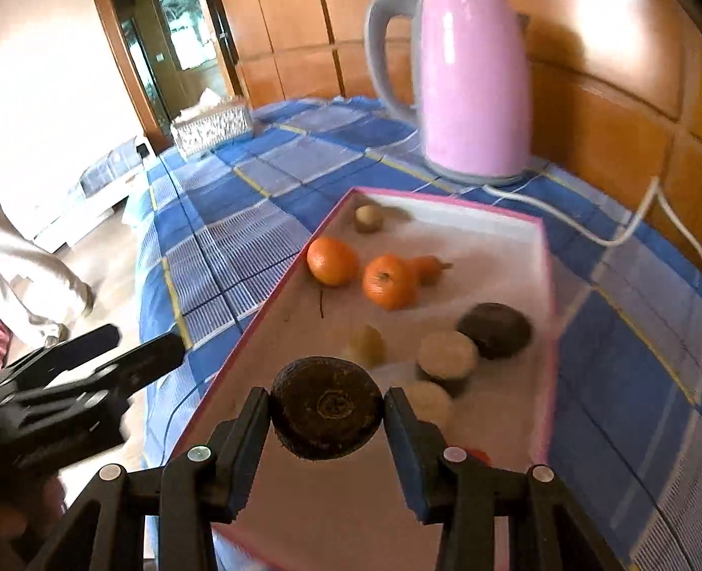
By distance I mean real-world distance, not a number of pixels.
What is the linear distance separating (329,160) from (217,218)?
0.603 ft

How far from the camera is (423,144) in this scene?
0.358m

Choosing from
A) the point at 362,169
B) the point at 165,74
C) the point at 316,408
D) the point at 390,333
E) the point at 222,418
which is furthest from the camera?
the point at 165,74

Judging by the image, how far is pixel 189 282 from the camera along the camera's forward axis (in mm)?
277

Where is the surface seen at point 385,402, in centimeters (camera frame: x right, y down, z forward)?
(1.3, 4.2, 10.7)

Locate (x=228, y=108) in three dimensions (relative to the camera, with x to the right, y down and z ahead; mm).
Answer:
(-243, -374, 530)

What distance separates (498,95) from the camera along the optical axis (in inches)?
10.02

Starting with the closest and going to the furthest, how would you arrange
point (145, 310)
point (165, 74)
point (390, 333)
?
point (390, 333) → point (145, 310) → point (165, 74)

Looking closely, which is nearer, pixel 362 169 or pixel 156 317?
pixel 156 317

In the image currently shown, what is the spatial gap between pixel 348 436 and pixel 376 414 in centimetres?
1.3

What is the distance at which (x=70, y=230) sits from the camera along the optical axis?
154.0cm

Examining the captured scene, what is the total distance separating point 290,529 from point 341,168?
404 millimetres

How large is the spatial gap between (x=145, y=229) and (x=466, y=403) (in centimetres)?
47.3

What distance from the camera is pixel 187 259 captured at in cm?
30.5

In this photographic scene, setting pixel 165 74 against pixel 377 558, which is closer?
pixel 377 558

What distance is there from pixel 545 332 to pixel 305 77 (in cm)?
95.5

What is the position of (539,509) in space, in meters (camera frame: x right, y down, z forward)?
(0.046, 0.050, 0.048)

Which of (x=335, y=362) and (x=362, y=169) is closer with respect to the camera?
(x=335, y=362)

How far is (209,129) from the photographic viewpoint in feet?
1.755

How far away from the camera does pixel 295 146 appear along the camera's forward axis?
0.500 metres

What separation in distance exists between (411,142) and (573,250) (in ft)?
0.953

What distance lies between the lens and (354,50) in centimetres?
58.7

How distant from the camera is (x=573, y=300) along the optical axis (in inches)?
8.24
